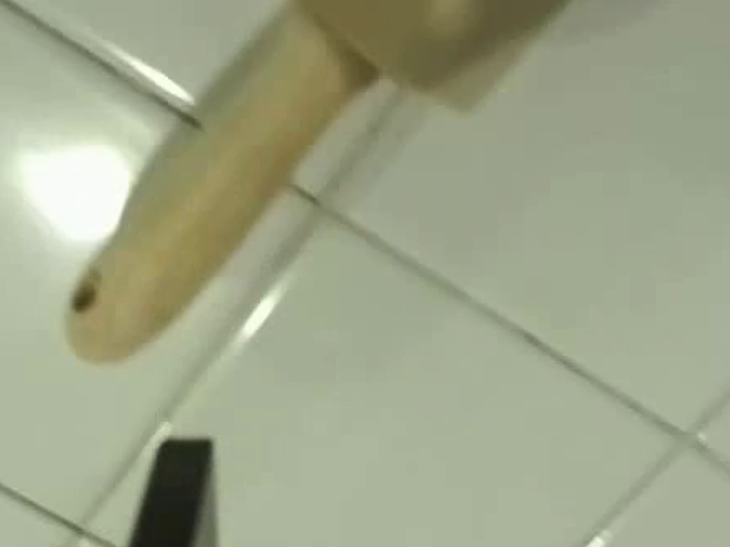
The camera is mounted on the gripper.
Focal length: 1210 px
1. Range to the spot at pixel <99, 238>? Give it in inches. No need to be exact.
About 11 inches
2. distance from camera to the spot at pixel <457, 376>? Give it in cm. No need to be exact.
About 30 centimeters
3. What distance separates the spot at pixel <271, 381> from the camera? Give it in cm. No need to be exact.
About 30 centimeters
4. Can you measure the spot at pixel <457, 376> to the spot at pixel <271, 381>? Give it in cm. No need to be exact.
About 5 centimeters
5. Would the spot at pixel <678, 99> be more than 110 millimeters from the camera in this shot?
Yes
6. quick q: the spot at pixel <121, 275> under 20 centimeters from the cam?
No
